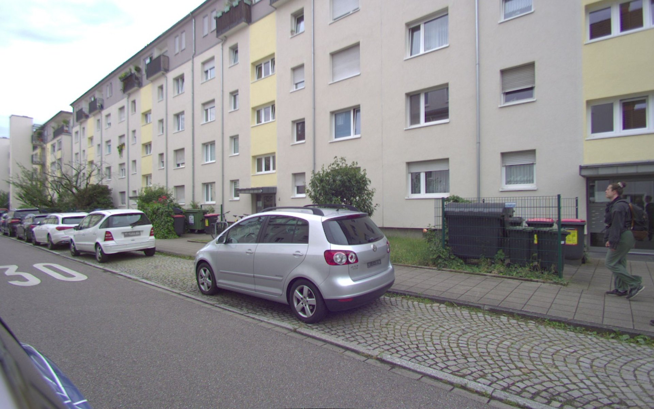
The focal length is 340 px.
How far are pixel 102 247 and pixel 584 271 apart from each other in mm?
12556

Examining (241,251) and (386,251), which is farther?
(241,251)

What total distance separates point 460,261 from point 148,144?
29.7 meters

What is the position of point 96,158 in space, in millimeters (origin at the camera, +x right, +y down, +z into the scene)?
(-25686, -4996, 38767)

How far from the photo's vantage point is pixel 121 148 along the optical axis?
33512 millimetres

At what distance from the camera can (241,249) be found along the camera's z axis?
561 centimetres

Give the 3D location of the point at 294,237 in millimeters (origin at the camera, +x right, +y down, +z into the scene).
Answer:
(-412, 482, 5027)

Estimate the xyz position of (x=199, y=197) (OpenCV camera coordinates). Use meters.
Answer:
(-8.64, -0.42, 23.96)

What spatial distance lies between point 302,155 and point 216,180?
798cm

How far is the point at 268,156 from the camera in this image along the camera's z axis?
19.5m

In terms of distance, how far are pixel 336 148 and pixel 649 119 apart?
34.7ft

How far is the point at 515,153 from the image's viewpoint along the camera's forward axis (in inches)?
441

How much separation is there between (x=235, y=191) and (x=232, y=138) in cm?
428

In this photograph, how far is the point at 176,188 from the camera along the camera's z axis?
1046 inches

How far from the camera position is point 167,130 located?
27.3m

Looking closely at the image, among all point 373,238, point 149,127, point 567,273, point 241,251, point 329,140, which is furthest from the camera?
point 149,127

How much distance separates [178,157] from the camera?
86.6ft

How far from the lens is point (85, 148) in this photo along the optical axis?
4163 cm

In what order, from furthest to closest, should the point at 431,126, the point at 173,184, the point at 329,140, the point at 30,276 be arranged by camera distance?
1. the point at 173,184
2. the point at 329,140
3. the point at 431,126
4. the point at 30,276

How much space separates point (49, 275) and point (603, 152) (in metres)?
15.0

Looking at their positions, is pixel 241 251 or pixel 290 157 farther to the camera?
pixel 290 157

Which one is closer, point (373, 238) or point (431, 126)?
point (373, 238)

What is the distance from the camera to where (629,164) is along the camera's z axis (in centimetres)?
847
